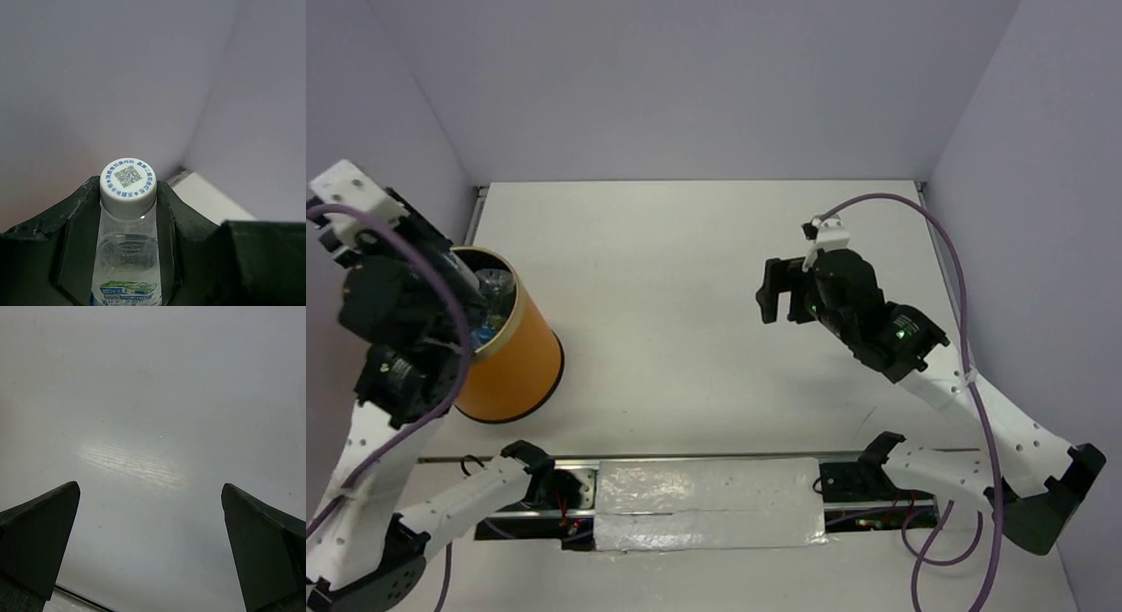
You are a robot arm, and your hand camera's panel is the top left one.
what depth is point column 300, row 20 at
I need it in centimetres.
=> 50.7 cm
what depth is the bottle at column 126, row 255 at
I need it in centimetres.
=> 14.5 cm
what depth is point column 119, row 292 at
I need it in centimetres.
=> 16.5 cm
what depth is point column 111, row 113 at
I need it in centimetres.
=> 44.9 cm
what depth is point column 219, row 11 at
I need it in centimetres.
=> 51.3 cm
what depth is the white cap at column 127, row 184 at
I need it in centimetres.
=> 11.9 cm
